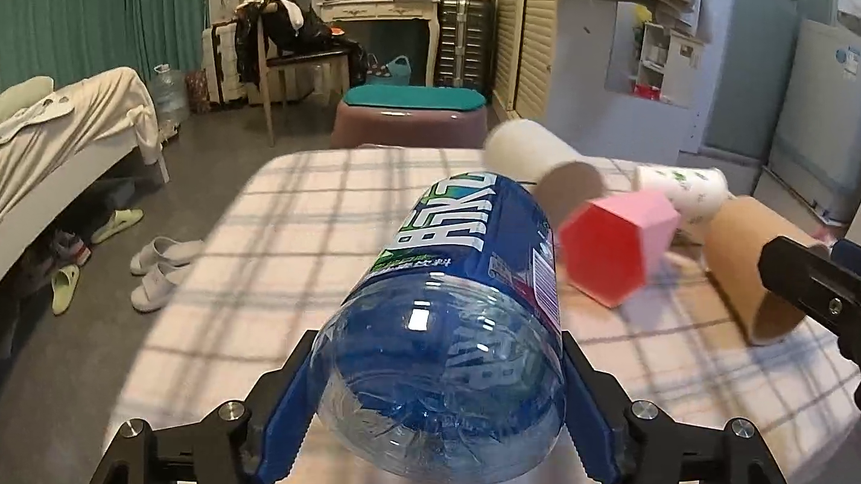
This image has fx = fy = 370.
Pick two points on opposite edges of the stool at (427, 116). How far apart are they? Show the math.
Real size ~ 31.4 cm
Endpoints: (335, 116), (486, 116)
Apparent size = 486 - 335 = 151 px
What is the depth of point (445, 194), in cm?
14.4
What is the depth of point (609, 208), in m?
0.202
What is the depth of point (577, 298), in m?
0.229
